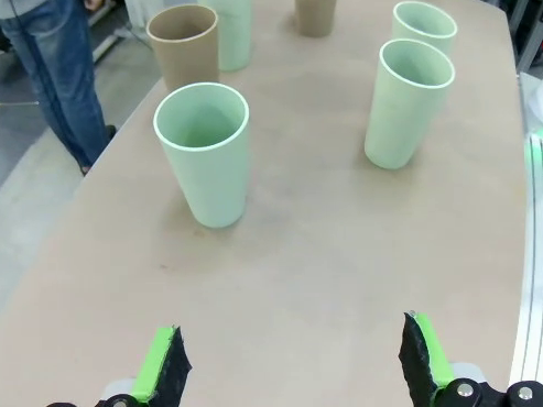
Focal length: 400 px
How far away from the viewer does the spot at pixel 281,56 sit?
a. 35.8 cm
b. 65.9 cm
b
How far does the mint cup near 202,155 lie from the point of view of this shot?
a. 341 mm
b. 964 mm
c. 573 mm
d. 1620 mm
a
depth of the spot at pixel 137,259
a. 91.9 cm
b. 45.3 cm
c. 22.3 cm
b
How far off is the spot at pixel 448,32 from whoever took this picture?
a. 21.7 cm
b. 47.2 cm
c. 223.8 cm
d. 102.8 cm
b
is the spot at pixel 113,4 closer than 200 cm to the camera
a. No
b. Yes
a
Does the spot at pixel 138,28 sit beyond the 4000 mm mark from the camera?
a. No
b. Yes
a
